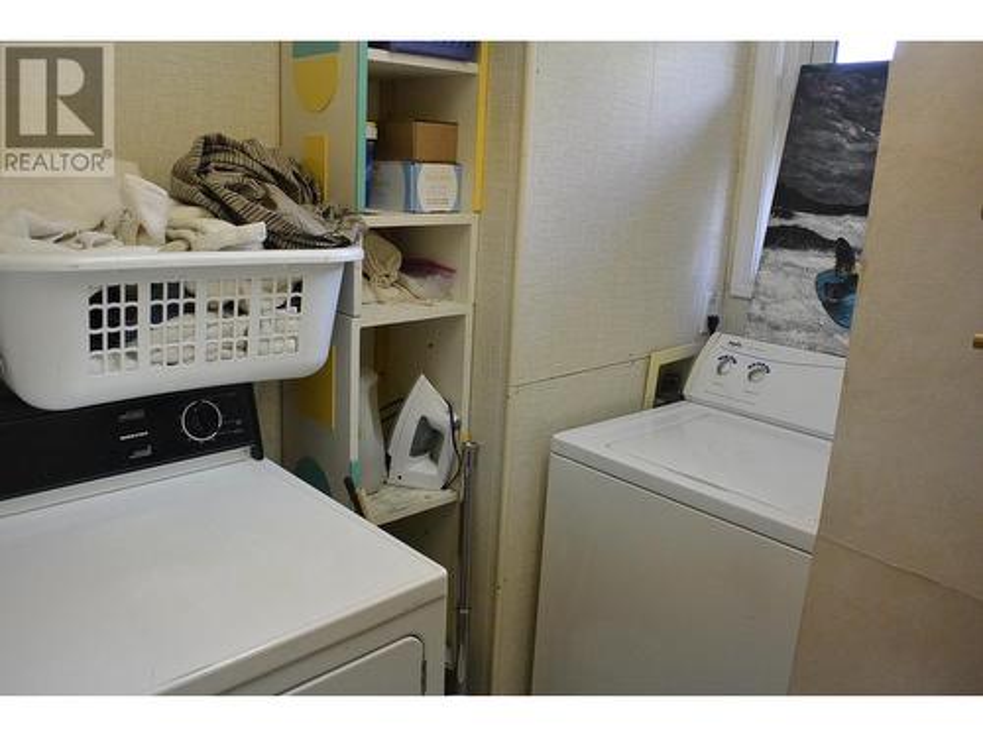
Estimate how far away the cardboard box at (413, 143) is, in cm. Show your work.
Edges: (378, 139), (458, 144)
Real size across the view ~ 17.6 cm
Size in pixels = sqrt((458 - 378)**2 + (144 - 139)**2) = 80 px
Focal length ~ 810 px
Depth = focal length * real size / size in pixels = 810 * 17.6 / 80 = 178.2 cm
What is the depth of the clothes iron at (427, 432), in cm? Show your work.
Edges: (425, 375), (408, 487)
Real size across the view ~ 26.8 cm
Size in pixels = sqrt((425 - 408)**2 + (487 - 375)**2) = 113 px
Depth = focal length * real size / size in pixels = 810 * 26.8 / 113 = 192.1 cm
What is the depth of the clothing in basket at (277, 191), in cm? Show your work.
Edges: (185, 153), (356, 243)
Real size across the view ~ 35.6 cm
Size in pixels = sqrt((356 - 185)**2 + (243 - 153)**2) = 193 px
Depth = focal length * real size / size in pixels = 810 * 35.6 / 193 = 149.4 cm
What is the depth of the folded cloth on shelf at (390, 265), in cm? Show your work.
Edges: (370, 229), (393, 302)
Real size across the view ~ 17.4 cm
Size in pixels = sqrt((393 - 370)**2 + (302 - 229)**2) = 77 px
Depth = focal length * real size / size in pixels = 810 * 17.4 / 77 = 183.0 cm
